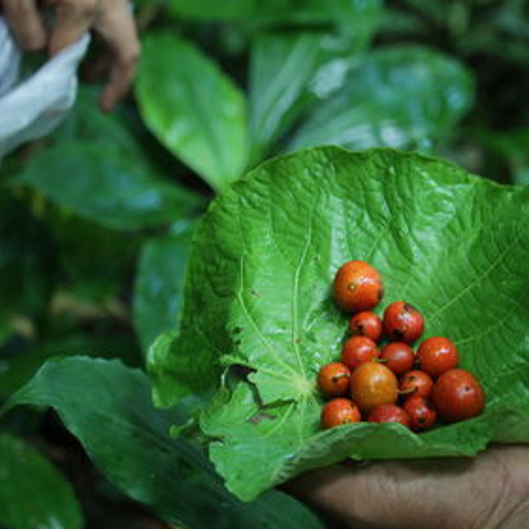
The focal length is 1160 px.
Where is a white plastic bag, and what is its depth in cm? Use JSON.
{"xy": [14, 96], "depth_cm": 77.8}
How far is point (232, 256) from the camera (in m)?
0.681
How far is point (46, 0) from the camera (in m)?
0.809
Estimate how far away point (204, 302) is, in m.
0.683
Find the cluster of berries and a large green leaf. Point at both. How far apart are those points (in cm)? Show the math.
Cluster of berries: at (392, 364), depth ≈ 67.4 cm
Large green leaf: at (416, 260), depth ≈ 70.7 cm
Gap in the image plane ≈ 6.2 cm
Depth gap = 70.7 - 67.4 = 3.3 cm
Distance = sqrt(gap in the image plane^2 + depth gap^2) = sqrt(6.2^2 + 3.3^2) = 7.0 cm
